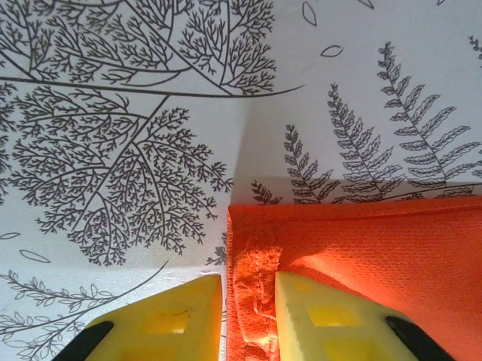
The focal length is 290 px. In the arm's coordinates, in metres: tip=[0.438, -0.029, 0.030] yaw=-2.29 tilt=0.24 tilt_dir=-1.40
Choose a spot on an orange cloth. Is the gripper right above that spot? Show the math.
Orange cloth: at (409, 256)
Going straight down, the gripper lands at: (246, 278)
Offset right in the image ≈ 0.057 m
Offset up in the image ≈ 0.005 m
Image right, in the arm's axes = (cos(yaw), sin(yaw)) = (cos(-2.29), sin(-2.29)) = (-0.659, -0.752)
Image up, in the arm's axes = (-sin(yaw), cos(yaw)) = (0.752, -0.659)
Move = offset right × image right + offset up × image up = 0.057 × (-0.659, -0.752) + 0.005 × (0.752, -0.659) = (-0.034, -0.046) m
Goal = tip + move = (0.438, -0.029) + (-0.034, -0.046) = (0.404, -0.075) m
Distance to move = √((-0.034)² + (-0.046)²) = 0.057 m
Lined up (within 0.02 m)? 0.057 ≥ 0.02, so no
